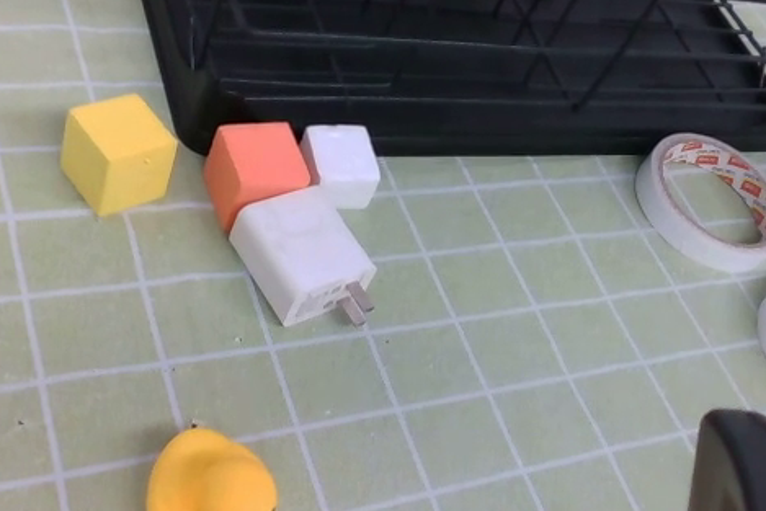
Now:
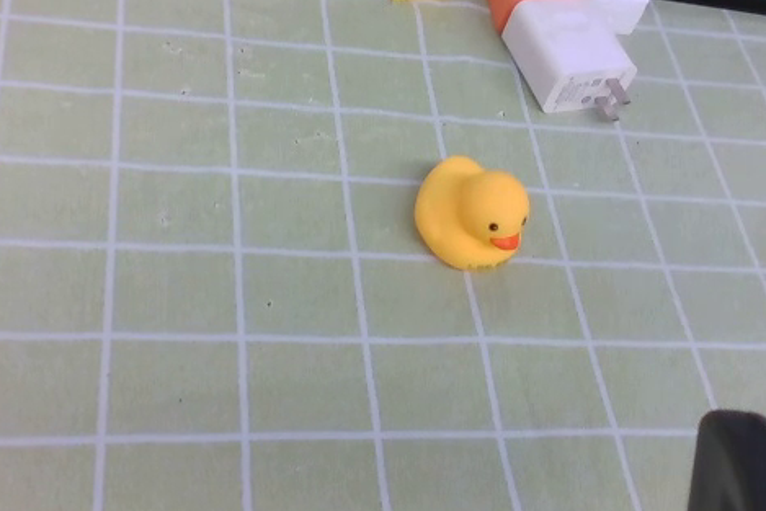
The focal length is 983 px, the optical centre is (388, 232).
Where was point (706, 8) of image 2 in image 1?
[438, 159]
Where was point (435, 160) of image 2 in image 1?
[166, 424]
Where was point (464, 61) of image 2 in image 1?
[189, 279]
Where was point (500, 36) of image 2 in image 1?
[227, 239]
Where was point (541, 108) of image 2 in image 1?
[281, 323]
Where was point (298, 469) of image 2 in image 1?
out of view
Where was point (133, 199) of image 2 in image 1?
out of view
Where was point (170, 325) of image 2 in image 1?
out of view
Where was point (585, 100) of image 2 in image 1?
[327, 305]
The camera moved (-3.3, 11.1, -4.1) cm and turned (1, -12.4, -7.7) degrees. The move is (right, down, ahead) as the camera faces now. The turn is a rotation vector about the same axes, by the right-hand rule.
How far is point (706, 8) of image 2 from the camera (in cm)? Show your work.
Match in image 1: (438, 159)
Lens distortion: small
Without the rotation = (438, 159) rotated by (-1, 12.4, 7.7) degrees = (665, 196)
Disparity in y = 196 − 8 = 188 px
Pixels from centre = 196 − 232 = -36 px
Depth = (focal length × move down − pixels from centre × move ahead) / disparity = (983 × 11.1 − (-36) × (-4.1)) / 188 = (10911.3 − 147.6) / 188 = 10763.7 / 188 = 57.3 cm
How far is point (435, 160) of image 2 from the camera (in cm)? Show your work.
Match in image 1: (166, 424)
Lens distortion: small
Without the rotation = (166, 424) rotated by (-1, 12.4, 7.7) degrees = (357, 420)
Disparity in y = 420 − 160 = 260 px
Pixels from centre = 420 − 232 = 188 px
Depth = (focal length × move down − pixels from centre × move ahead) / disparity = (983 × 11.1 − 188 × (-4.1)) / 260 = (10911.3 − (-770.8)) / 260 = 11682.1 / 260 = 44.9 cm
